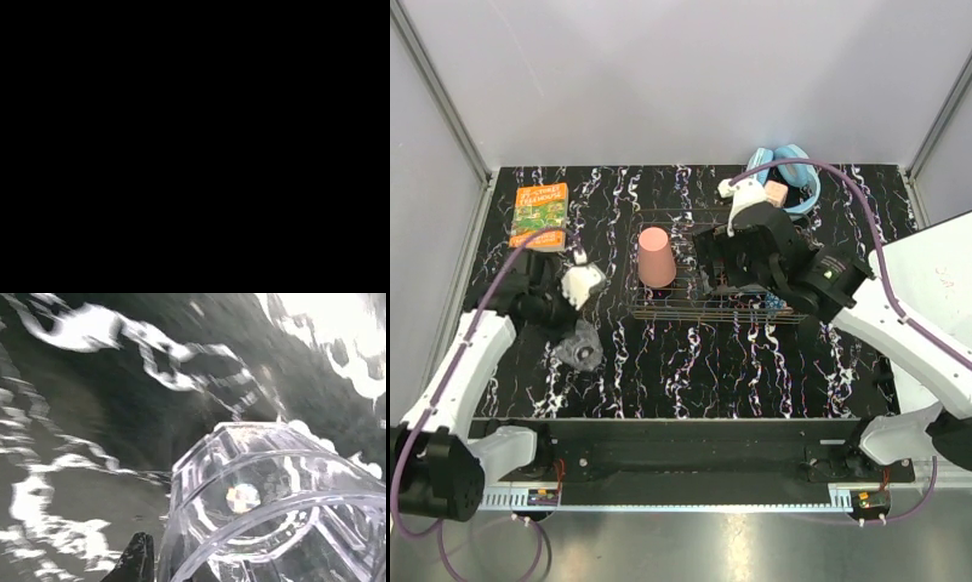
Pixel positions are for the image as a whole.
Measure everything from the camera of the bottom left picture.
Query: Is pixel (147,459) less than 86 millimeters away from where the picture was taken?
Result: No.
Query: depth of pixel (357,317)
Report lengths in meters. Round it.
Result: About 0.19 meters.
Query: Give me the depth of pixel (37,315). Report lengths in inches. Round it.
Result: About 7 inches.
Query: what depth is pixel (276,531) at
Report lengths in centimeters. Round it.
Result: About 19 centimeters.
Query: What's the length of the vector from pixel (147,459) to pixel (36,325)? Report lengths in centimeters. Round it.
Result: About 7 centimeters.
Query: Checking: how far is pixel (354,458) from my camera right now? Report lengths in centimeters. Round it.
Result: About 21 centimeters.
